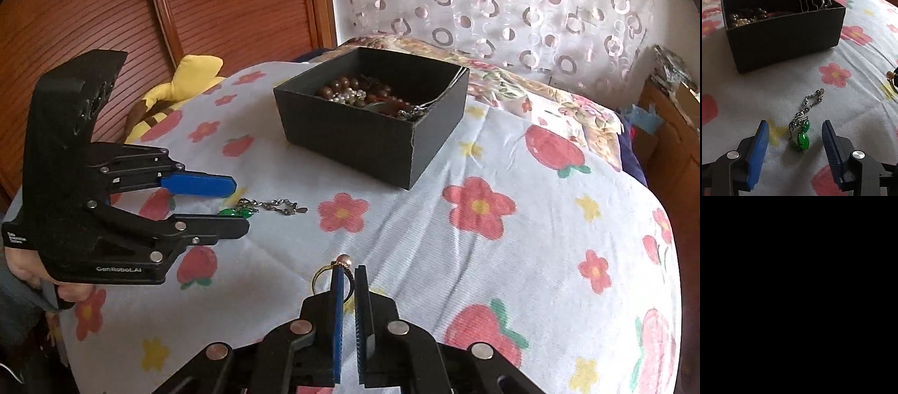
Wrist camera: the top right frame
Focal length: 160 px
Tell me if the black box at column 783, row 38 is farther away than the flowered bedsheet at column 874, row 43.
No

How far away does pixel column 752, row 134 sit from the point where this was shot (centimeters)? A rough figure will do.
13

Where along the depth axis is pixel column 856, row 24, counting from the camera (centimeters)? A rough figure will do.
24

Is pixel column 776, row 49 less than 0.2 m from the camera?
Yes

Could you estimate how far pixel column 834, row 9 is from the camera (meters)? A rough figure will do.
0.14

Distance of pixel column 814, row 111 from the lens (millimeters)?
143

